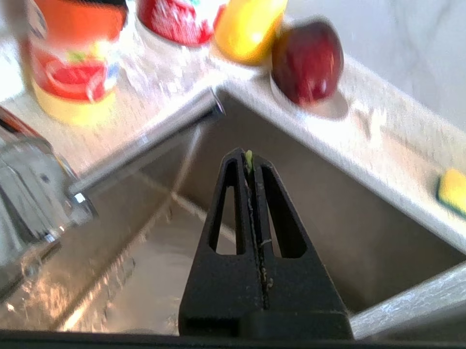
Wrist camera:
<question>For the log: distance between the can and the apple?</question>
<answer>24.1cm</answer>
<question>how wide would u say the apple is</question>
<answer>8.1cm</answer>
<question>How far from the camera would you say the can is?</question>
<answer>20.3cm</answer>
